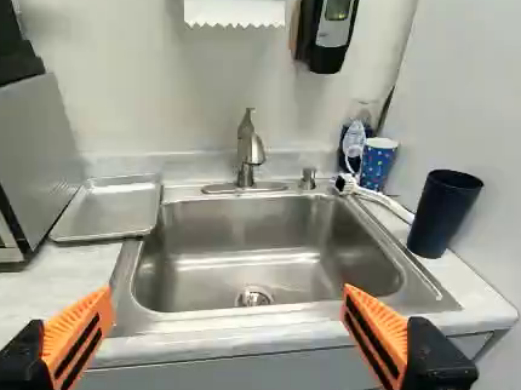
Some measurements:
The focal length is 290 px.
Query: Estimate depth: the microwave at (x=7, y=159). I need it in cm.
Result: About 51.4 centimetres.
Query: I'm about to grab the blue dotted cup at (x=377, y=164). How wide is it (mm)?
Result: About 81 millimetres.
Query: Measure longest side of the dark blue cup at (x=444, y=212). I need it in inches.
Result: About 7.1 inches.
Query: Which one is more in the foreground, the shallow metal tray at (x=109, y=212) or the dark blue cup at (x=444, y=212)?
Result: The dark blue cup.
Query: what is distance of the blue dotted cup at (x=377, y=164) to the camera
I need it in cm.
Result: About 79.0 centimetres.
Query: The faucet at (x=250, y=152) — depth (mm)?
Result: About 615 millimetres.
